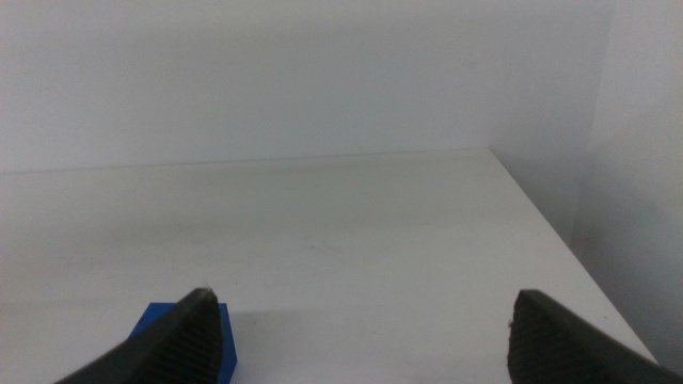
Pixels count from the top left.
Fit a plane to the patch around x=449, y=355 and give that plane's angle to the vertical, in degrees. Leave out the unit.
90
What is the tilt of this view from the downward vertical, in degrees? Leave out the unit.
63
